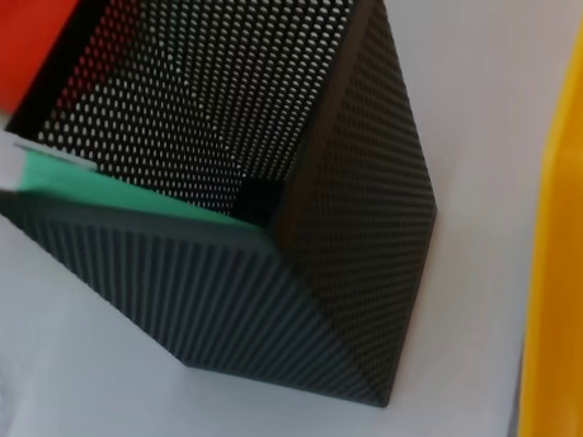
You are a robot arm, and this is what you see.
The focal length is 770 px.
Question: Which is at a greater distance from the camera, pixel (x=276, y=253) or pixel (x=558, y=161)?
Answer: Pixel (x=276, y=253)

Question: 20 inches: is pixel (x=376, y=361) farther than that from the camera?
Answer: Nope

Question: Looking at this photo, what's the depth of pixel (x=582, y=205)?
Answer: 4.7 inches

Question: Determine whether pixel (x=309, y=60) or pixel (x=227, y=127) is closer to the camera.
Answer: Pixel (x=309, y=60)

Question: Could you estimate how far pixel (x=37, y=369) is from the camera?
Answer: 10.6 inches

